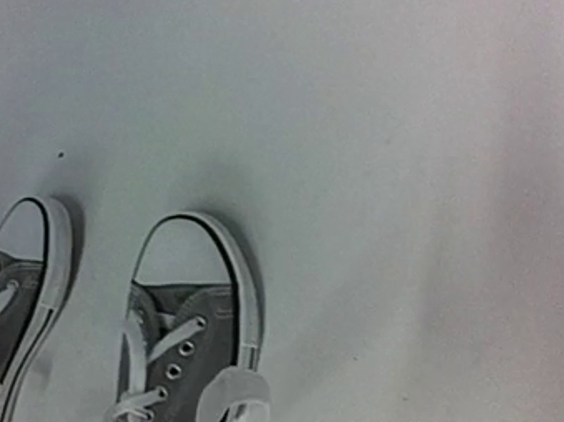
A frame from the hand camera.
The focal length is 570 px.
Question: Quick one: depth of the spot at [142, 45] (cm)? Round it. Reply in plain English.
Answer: Roughly 52 centimeters from the viewpoint.

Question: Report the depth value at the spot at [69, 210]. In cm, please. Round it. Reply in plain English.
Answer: The depth is 47 centimeters.

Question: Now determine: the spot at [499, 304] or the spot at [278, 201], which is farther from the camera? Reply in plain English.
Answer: The spot at [278, 201], it's more distant.

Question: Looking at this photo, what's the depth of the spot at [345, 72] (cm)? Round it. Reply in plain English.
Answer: I'd estimate 43 centimeters.

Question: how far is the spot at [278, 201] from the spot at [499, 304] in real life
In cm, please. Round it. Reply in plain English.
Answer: roughly 17 centimeters

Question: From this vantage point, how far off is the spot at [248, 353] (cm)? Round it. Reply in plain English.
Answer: The depth is 36 centimeters.

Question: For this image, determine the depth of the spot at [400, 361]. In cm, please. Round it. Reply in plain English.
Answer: 34 centimeters or so.

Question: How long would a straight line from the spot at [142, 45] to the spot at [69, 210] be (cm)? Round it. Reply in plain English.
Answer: About 17 centimeters, straight-line.

